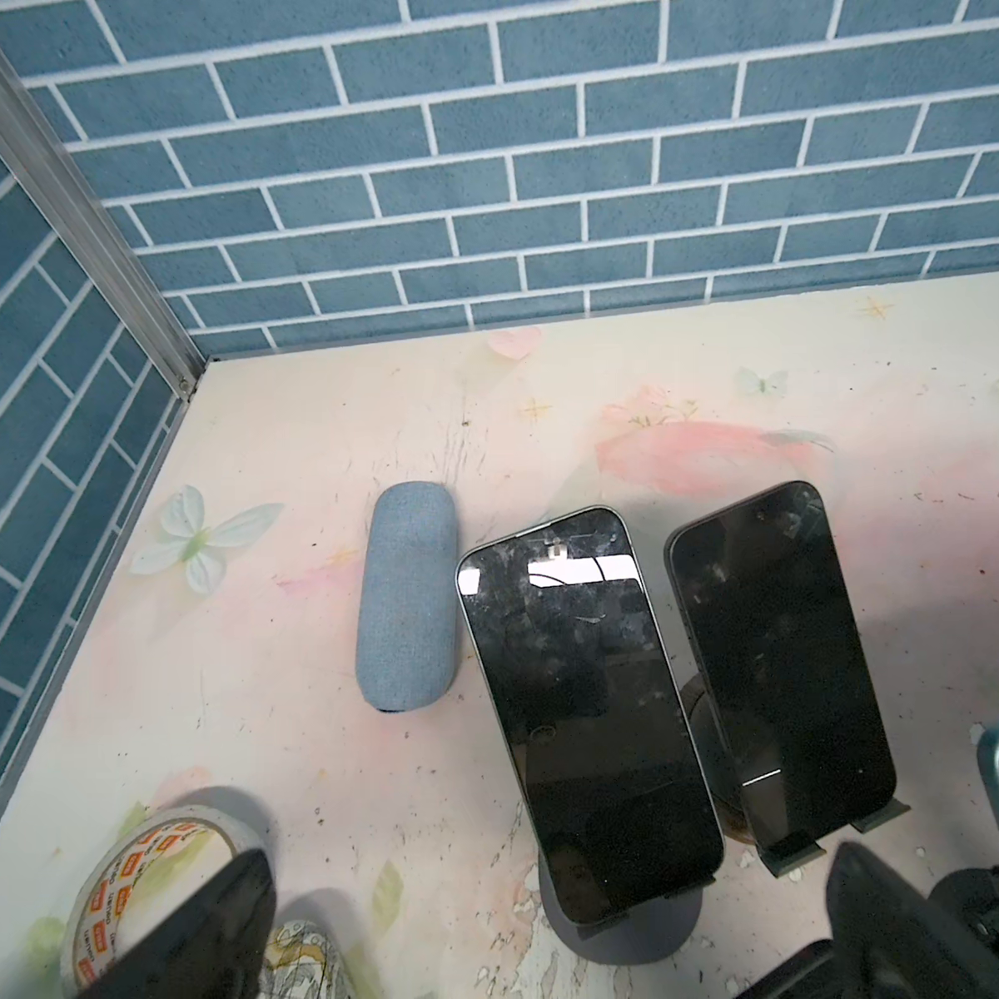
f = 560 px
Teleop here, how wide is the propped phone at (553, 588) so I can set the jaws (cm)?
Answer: Probably around 6.9 cm.
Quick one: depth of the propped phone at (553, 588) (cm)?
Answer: The depth is 22.0 cm.
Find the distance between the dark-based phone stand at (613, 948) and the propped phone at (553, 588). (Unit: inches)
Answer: They're about 6.9 in apart.
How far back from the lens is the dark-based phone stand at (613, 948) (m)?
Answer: About 0.270 m.
